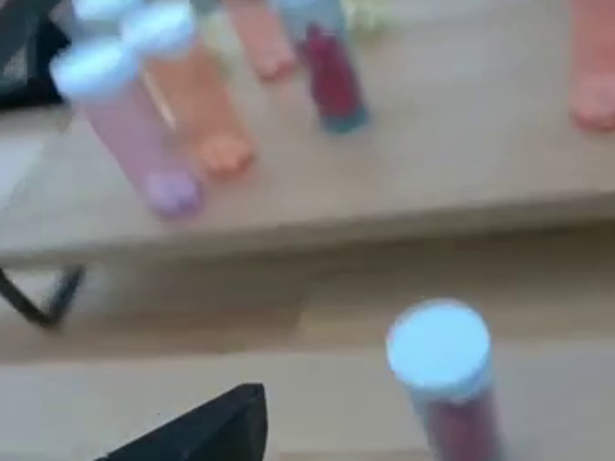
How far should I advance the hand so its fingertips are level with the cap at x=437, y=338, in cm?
5.3 centimeters
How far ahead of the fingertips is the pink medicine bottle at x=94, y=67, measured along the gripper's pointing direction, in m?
0.120 meters
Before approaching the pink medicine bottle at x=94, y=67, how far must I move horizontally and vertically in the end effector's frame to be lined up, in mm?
left 110 millimeters / up 59 millimeters
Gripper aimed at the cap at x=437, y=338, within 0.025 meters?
yes
